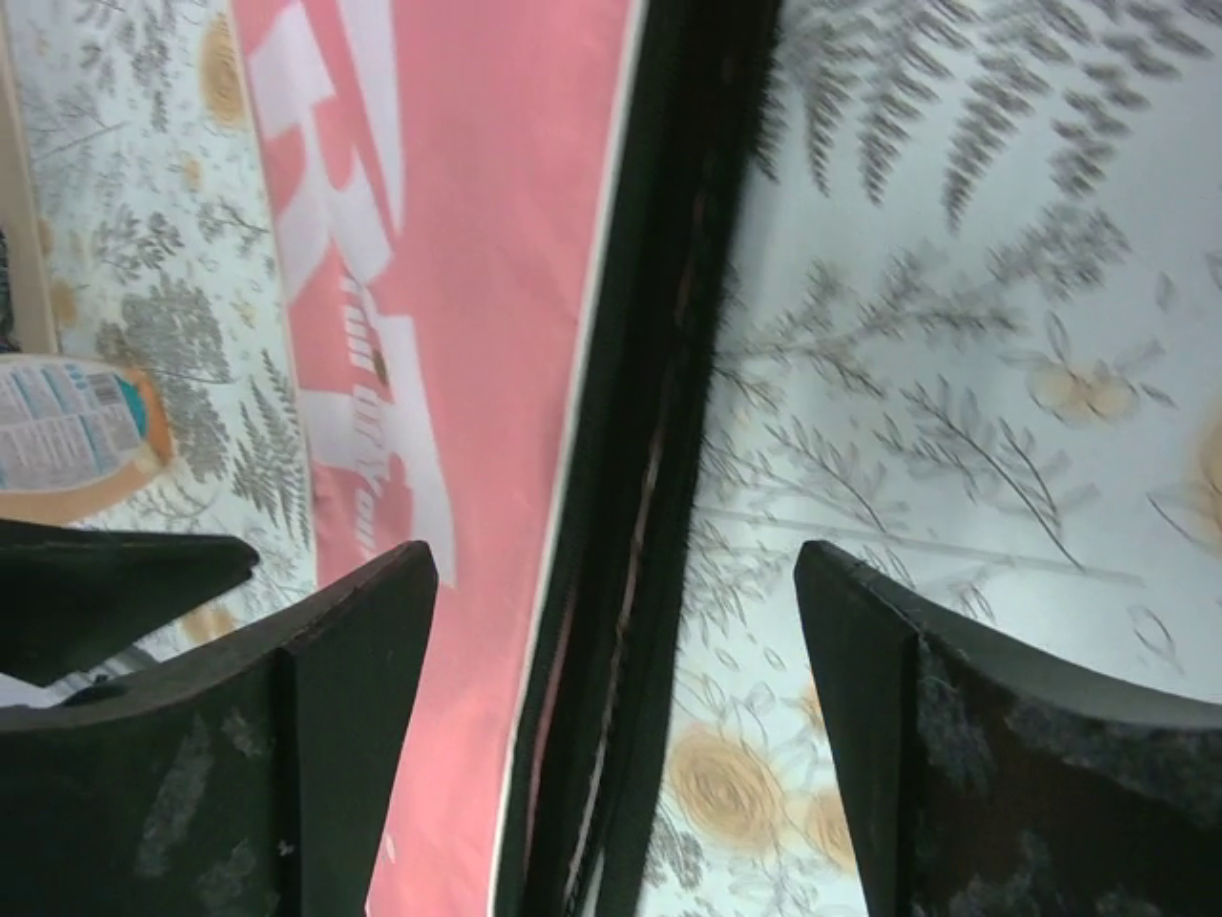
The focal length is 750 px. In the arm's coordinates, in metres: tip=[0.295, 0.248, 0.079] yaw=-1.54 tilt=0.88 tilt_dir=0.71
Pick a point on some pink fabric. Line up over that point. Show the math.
Pink fabric: at (434, 128)
Where the gripper would land: (762, 494)
Error right in the image: about -0.079 m
Error up in the image: about 0.095 m
Image right, in the arm's axes = (cos(yaw), sin(yaw)) = (cos(-1.54), sin(-1.54)) = (0.031, -1.000)
Image up, in the arm's axes = (-sin(yaw), cos(yaw)) = (1.000, 0.031)
Move = error right * image right + error up * image up = -0.079 * (0.031, -1.000) + 0.095 * (1.000, 0.031) = (0.093, 0.082) m
Goal = tip + move = (0.295, 0.248) + (0.093, 0.082) = (0.388, 0.330) m
Distance to move = sqrt(0.093^2 + 0.082^2) = 0.124 m
Already lined up (within 0.02 m)? 0.124 >= 0.02, so no
